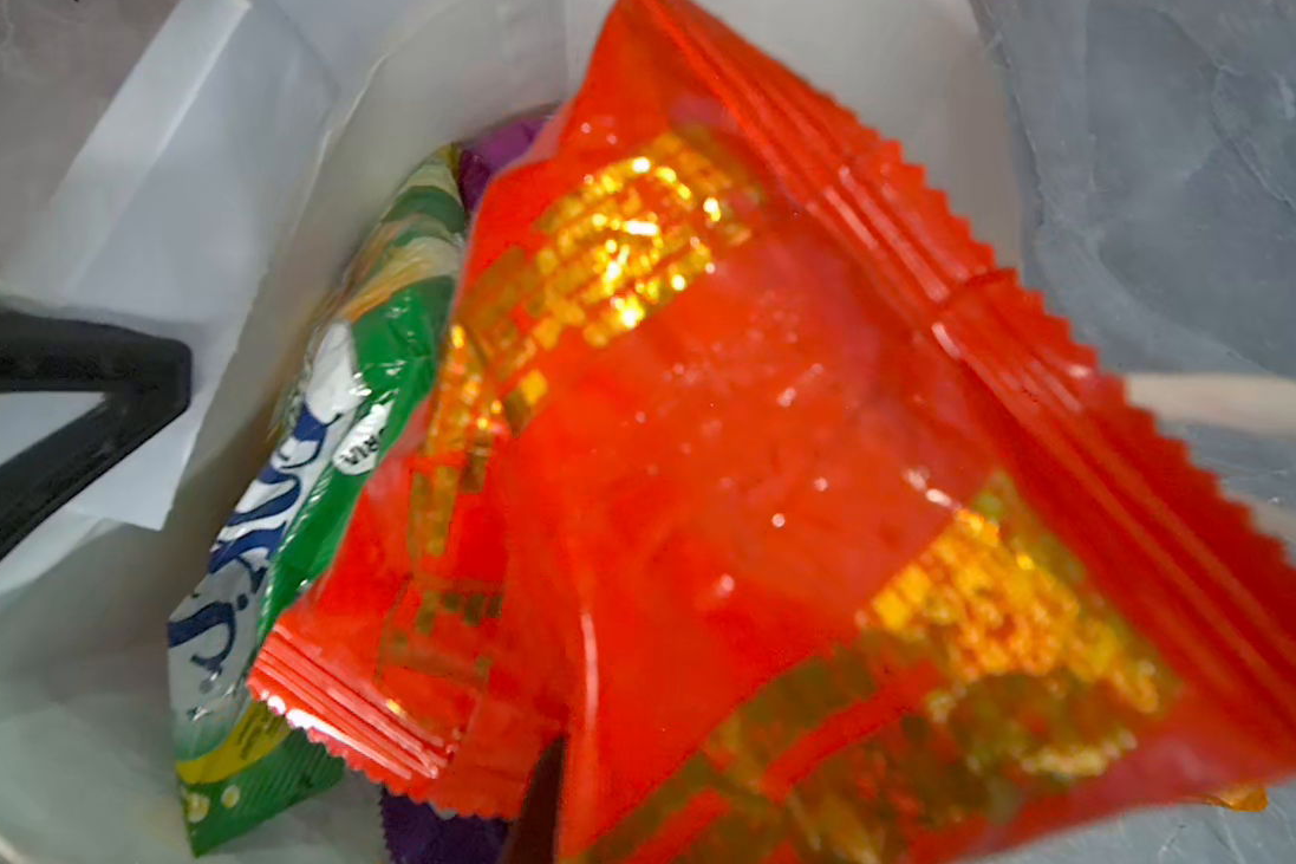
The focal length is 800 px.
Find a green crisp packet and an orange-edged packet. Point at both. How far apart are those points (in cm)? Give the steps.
Green crisp packet: at (255, 764), depth ≈ 16.8 cm
Orange-edged packet: at (783, 400), depth ≈ 6.7 cm
Offset in the image plane ≈ 12.2 cm
Depth offset = 16.8 - 6.7 = 10.1 cm
Total distance = √(offset in the image plane² + depth offset²) = √(12.2² + 10.1²) = 15.8 cm
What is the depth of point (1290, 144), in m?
0.44
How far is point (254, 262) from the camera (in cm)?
17.9
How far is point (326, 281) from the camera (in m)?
0.22
